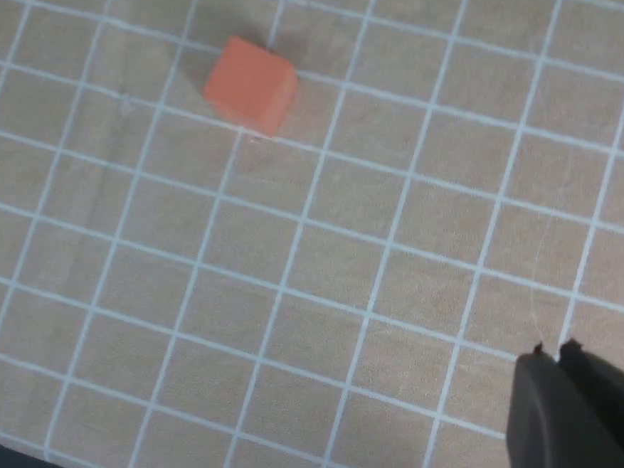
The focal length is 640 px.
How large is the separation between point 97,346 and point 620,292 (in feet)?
0.92

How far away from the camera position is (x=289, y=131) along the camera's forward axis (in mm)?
362

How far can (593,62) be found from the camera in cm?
35.1

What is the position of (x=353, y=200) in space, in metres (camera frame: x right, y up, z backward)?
(0.023, 0.018, -0.354)

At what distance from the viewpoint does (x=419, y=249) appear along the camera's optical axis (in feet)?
1.14

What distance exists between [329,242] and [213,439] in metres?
0.12

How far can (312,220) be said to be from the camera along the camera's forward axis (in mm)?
354

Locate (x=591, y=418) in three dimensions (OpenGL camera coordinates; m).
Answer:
(0.038, -0.025, -0.088)

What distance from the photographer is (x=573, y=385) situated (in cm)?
9.7

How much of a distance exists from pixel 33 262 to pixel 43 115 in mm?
86

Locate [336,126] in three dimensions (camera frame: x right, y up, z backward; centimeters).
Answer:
(1.4, 6.0, -36.0)

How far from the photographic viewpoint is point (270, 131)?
355mm

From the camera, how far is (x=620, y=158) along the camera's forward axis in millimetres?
343

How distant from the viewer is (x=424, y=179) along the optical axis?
35.2 cm

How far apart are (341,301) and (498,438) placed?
4.16 inches

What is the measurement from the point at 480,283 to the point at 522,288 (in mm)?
21

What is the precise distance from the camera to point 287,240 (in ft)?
1.16

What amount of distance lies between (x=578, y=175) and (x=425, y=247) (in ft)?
0.29
